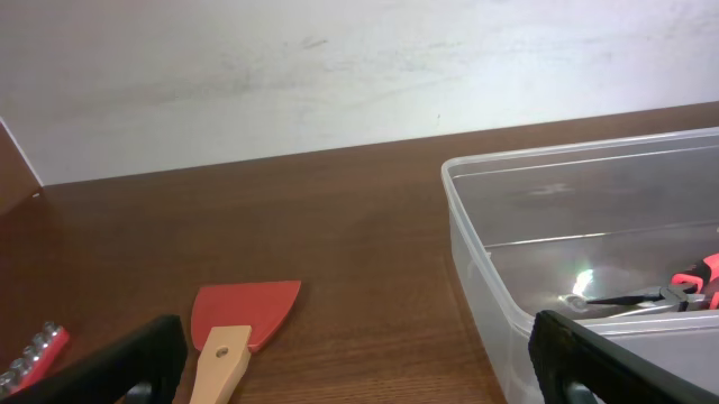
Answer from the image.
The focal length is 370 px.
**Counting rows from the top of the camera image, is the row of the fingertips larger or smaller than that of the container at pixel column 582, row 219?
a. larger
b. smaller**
a

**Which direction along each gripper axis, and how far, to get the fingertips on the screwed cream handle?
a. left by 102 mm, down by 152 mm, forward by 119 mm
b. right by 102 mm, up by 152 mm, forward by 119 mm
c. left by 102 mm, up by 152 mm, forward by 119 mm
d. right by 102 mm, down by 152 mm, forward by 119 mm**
a

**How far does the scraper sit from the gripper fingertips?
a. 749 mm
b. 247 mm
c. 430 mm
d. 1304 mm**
b

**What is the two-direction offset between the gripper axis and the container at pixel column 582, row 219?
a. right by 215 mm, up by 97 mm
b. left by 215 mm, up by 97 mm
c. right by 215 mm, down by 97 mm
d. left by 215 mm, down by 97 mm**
c

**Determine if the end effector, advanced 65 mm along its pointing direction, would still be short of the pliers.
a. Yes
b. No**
a

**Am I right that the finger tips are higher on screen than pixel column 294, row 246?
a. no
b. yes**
a

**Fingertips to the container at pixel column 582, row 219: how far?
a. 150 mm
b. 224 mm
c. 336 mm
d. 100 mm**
c

